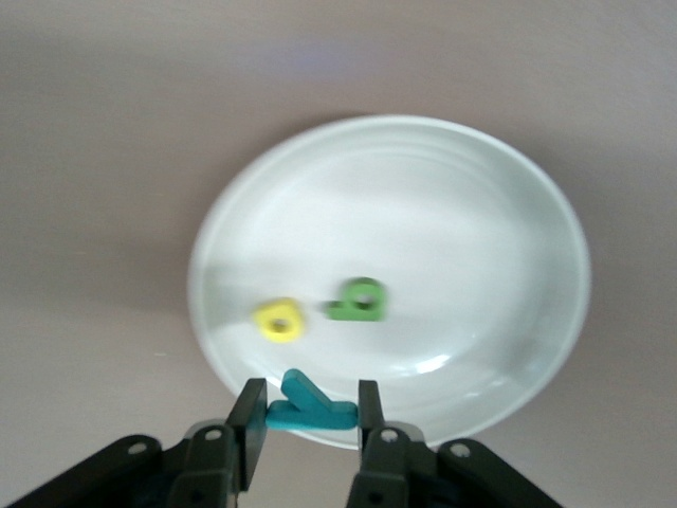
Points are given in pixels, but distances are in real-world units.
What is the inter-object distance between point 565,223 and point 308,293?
0.135 metres

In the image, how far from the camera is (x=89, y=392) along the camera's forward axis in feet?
0.893

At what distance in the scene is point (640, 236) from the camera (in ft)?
0.704

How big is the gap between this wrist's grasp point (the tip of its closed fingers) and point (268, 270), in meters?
0.083

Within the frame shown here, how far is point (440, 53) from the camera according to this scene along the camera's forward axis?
7.10 inches

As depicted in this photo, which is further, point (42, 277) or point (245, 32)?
point (42, 277)

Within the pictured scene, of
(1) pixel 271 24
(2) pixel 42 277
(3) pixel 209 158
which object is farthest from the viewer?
(2) pixel 42 277

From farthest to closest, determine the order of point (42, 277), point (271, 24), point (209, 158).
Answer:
point (42, 277) → point (209, 158) → point (271, 24)

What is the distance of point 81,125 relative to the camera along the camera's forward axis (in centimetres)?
19.7

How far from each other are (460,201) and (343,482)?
0.743 feet

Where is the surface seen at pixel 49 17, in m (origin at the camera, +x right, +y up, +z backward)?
(-0.128, 0.104, -0.178)

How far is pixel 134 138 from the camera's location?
0.199 m

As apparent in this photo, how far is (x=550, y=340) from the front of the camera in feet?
0.735

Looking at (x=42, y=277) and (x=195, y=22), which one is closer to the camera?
(x=195, y=22)

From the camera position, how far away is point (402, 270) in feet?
0.730

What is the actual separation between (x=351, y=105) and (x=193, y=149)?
3.18 inches

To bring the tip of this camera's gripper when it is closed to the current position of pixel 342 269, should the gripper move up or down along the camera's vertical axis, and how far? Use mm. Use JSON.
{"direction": "up", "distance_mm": 52}

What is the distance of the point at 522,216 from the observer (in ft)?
0.656

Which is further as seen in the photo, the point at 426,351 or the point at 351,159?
the point at 426,351

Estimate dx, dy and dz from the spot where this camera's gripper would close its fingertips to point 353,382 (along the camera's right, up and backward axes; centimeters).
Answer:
(1.9, -2.0, -9.3)

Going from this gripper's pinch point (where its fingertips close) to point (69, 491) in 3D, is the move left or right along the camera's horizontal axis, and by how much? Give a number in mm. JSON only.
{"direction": "left", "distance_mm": 52}

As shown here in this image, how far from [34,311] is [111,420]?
0.305ft

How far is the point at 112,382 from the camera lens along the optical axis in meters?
0.268

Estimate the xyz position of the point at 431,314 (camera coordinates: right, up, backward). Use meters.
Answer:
(0.051, -0.034, -0.234)

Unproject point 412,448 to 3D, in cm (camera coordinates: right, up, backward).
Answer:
(2.0, -5.4, -11.4)

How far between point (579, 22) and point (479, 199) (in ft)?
0.277

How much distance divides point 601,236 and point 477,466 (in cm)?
16.6
